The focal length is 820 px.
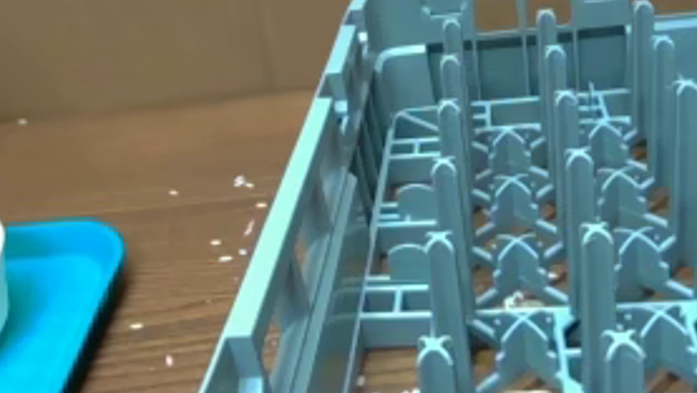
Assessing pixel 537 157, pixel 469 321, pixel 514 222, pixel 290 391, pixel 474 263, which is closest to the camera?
pixel 290 391

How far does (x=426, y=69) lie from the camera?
1.688 feet

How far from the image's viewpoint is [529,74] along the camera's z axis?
1.670ft

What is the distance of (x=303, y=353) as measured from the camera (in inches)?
11.79

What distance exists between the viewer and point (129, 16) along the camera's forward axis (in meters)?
0.63

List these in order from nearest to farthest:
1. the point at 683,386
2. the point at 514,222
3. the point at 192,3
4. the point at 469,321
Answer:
the point at 683,386 < the point at 469,321 < the point at 514,222 < the point at 192,3

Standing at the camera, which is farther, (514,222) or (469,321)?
(514,222)

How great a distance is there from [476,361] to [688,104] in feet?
0.47

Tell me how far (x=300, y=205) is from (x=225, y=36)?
13.92 inches

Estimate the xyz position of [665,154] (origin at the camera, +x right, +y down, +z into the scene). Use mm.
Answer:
(168, -22, 429)

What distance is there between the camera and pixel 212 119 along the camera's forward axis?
2.044ft

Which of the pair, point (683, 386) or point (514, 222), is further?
point (514, 222)

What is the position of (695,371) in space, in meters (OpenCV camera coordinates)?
(0.134, 0.067, 0.319)

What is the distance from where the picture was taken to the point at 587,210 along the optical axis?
0.33 meters

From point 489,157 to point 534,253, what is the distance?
110mm

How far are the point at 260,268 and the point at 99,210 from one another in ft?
0.96

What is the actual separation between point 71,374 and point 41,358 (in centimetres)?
2.1

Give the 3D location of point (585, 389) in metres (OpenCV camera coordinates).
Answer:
(0.084, 0.068, 0.297)

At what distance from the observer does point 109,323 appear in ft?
1.40

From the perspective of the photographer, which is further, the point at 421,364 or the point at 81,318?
the point at 81,318

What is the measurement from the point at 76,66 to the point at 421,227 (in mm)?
359

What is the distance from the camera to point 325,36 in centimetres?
62.1

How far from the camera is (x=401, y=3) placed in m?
0.50
